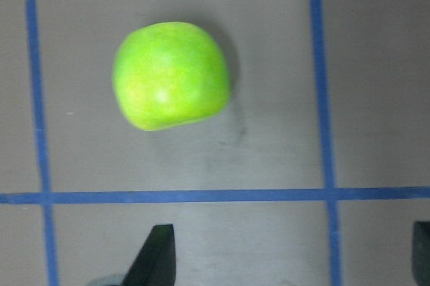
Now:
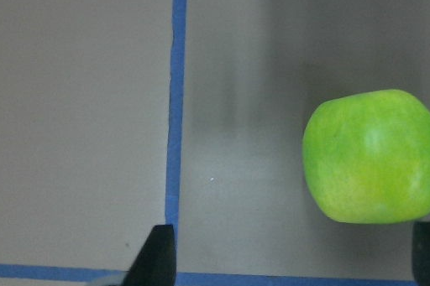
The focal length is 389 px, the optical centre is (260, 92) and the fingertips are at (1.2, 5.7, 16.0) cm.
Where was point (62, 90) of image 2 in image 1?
out of view
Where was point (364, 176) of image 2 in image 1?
[134, 84]
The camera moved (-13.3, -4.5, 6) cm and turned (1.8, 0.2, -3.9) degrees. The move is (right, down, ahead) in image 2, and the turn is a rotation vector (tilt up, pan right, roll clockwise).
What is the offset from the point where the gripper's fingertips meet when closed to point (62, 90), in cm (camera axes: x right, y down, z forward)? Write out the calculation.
In image 1: out of view, so can't triangulate
Estimated depth ≈ 27.5 cm
Right of the camera = (x - centre x) * depth / focal length = (62 - 260) * 27.5 / 389 = -14.0 cm
Down from the camera = (y - centre y) * depth / focal length = (90 - 92) * 27.5 / 389 = -0.1 cm
Offset = (right, down, depth) - fingertips = (-14.0, -0.1, 27.5) - (1.2, 5.7, 16.0) = (-15.2, -5.8, 11.5) cm
Would the fingertips close on that exact spot? no
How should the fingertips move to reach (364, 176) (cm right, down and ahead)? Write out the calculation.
In image 1: (134, 84)
Lens distortion: small
Without the rotation = (134, 84) rotated by (-1.8, -0.2, 3.9) degrees = (133, 88)
Disparity in x = 133 - 364 = -231 px
Pixels from centre = 133 - 260 = -127 px
Depth = (focal length * move right - pixels from centre * move ahead) / disparity = (389 * (-13.3) - (-127) * 6) / (-231) = (-5173.7 - (-762)) / (-231) = -4411.7 / (-231) = 19.1 cm
Right of the camera = (x - centre x) * depth / focal length = (364 - 260) * 19.1 / 389 = 5.1 cm
Down from the camera = (y - centre y) * depth / focal length = (176 - 92) * 19.1 / 389 = 4.1 cm
Offset = (right, down, depth) - fingertips = (5.1, 4.1, 19.1) - (1.2, 5.7, 16.0) = (3.9, -1.6, 3.1) cm
Would the fingertips close on that exact spot? no
